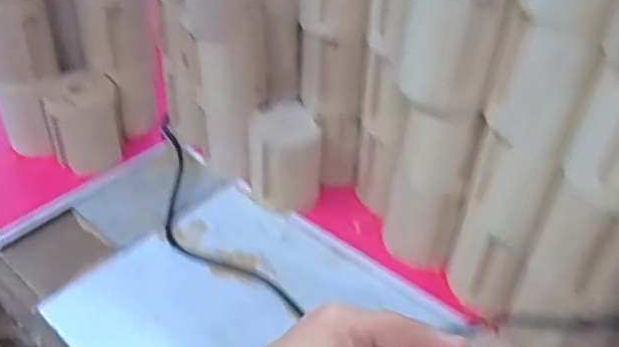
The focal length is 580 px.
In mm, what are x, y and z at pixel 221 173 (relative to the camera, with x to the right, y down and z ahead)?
(-107, 0, 696)

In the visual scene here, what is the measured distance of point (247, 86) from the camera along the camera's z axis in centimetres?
62.2

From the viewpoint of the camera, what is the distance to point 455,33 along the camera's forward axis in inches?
17.25

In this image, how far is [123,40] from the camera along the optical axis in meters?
0.666

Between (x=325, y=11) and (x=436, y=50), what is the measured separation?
0.462 feet

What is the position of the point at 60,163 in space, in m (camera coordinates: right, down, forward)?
(-0.302, -0.012, 0.689)

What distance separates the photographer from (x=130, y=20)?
659mm

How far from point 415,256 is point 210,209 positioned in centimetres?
23.1

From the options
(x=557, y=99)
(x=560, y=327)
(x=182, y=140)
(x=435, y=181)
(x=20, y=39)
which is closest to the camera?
(x=557, y=99)

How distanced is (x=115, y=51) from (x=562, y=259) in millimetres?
520

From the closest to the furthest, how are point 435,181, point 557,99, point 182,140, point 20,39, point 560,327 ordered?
point 557,99, point 560,327, point 435,181, point 20,39, point 182,140

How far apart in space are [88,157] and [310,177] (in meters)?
0.267

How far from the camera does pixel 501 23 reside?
427 mm

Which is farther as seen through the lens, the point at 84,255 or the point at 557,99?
the point at 84,255

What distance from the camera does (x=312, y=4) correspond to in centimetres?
55.8

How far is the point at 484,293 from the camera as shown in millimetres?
551

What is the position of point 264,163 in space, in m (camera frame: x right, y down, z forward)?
(-0.048, -0.011, 0.611)

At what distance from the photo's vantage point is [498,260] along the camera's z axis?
0.522 m

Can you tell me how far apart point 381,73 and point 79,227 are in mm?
373

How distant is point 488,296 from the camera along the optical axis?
21.61 inches

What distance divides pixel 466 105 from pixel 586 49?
0.384 ft

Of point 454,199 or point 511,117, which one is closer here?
point 511,117
